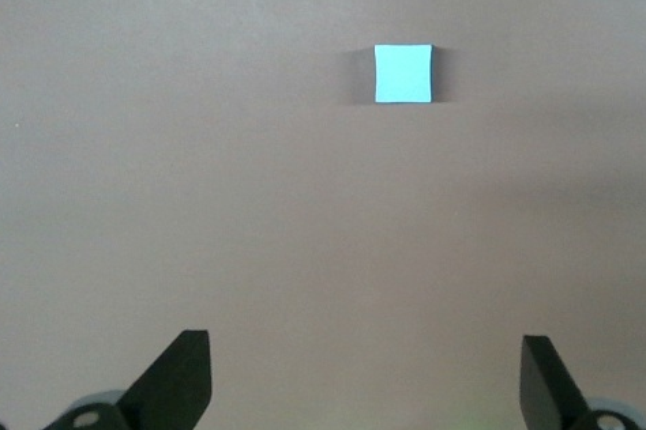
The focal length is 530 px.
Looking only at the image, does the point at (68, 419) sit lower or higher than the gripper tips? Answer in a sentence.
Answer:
The point at (68, 419) is lower in the image.
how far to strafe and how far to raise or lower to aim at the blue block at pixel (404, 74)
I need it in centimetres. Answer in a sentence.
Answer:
Jog 1.4 cm to the right and 12.5 cm up.
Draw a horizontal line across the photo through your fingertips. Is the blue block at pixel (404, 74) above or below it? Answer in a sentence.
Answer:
The blue block at pixel (404, 74) appears above the fingertips in the photo.
